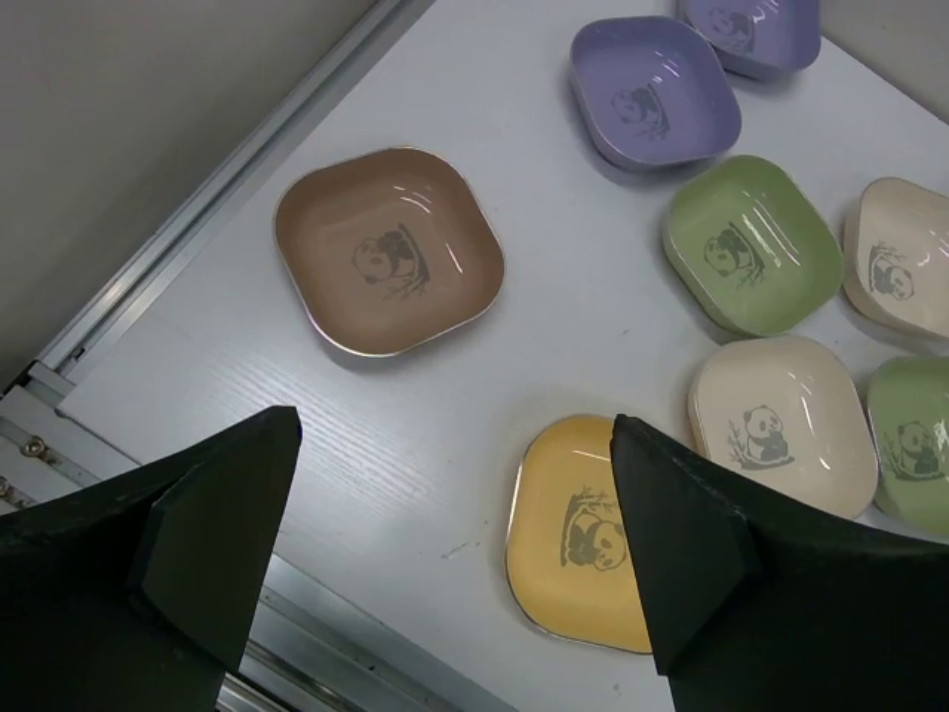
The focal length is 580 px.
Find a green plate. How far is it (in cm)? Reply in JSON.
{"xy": [746, 241], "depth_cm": 50.6}
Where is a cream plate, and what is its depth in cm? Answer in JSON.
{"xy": [776, 414], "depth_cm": 46.6}
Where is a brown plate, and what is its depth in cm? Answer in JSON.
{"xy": [387, 244], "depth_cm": 43.2}
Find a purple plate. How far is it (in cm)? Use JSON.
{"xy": [657, 100], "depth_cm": 52.7}
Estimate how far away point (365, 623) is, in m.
0.369
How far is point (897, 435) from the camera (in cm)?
48.7
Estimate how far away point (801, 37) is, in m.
0.560
